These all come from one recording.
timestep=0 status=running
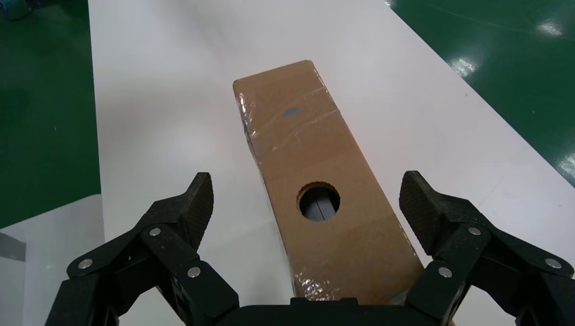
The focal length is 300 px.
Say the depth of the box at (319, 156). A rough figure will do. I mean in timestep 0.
147 millimeters, roughly.
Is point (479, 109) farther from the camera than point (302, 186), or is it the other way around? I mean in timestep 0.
The farther one is point (479, 109).
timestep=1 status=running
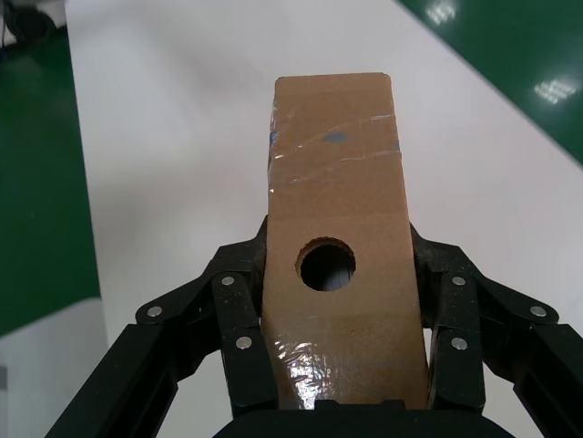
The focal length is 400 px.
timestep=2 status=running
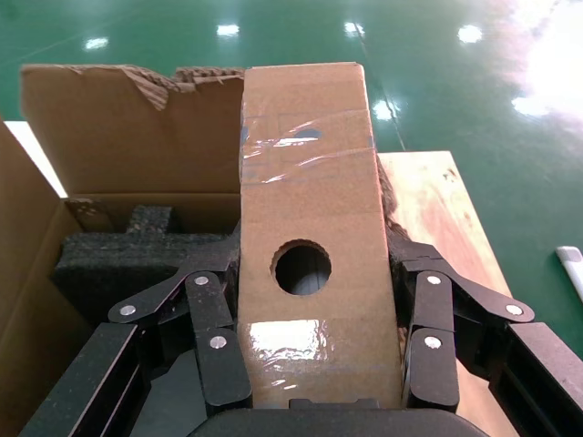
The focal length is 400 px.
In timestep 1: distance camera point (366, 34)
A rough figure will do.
About 648 millimeters from the camera.
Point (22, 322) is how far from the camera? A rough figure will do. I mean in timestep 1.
1245 millimeters or so.
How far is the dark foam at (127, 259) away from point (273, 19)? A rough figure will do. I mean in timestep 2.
Roughly 1868 millimeters.
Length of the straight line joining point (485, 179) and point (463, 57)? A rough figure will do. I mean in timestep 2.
approx 738 millimeters
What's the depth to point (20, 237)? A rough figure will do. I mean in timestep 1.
Looks like 1414 millimeters.
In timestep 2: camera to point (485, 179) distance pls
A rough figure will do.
The camera is 1456 millimeters from point (485, 179).
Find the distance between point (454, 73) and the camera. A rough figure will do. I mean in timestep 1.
Point (454, 73) sits about 565 millimeters away.
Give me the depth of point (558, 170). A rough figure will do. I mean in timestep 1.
Approximately 455 millimeters.
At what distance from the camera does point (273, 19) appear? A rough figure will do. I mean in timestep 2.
About 1942 millimeters from the camera.
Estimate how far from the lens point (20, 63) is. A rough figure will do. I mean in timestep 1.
Point (20, 63) sits about 1962 millimeters away.
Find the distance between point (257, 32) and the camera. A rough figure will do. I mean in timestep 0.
About 565 millimeters.
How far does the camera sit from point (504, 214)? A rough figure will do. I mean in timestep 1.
It's 443 millimeters away.
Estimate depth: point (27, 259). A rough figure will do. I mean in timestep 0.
About 686 millimeters.
